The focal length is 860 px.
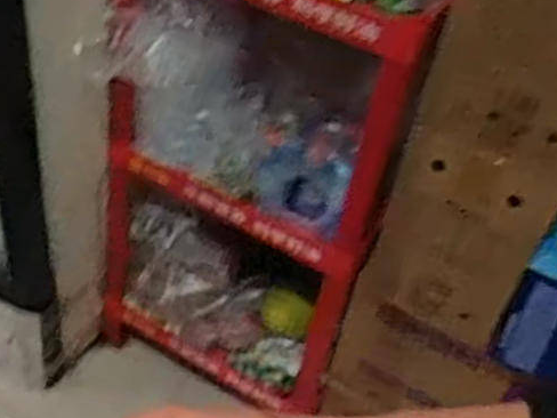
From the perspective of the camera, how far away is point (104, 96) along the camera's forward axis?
1.314 meters

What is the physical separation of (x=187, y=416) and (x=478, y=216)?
800 mm

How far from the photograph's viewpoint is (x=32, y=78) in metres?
1.272

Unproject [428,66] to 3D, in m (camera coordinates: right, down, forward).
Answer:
(0.187, -0.180, 1.127)

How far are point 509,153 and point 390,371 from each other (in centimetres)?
52.7

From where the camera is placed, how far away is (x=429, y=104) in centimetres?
115.5

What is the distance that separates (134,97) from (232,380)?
1.943 feet

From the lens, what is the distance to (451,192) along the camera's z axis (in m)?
1.194

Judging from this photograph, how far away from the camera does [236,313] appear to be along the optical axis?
5.239 ft

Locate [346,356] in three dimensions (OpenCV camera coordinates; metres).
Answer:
(0.114, 0.259, 1.523)

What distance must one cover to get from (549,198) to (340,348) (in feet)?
1.627

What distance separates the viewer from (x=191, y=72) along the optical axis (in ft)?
4.220

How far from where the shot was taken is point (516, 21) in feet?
3.476

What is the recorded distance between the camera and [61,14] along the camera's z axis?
1214mm

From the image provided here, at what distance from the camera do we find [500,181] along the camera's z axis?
1169 millimetres

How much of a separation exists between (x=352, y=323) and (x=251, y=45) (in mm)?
500

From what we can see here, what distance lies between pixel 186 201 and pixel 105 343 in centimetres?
40.8

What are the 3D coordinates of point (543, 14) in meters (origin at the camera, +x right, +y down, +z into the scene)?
(0.304, -0.225, 1.045)
